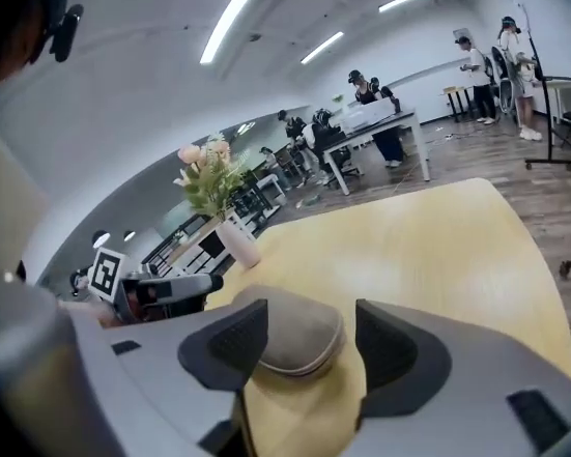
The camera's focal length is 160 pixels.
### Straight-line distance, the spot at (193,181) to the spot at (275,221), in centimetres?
296.0 centimetres

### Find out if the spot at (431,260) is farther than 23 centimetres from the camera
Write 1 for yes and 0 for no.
0

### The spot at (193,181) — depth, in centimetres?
31.1 centimetres

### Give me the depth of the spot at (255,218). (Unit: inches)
132.7 inches

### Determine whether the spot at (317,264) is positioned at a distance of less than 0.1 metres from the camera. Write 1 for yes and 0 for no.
0

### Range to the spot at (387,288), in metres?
0.146 metres

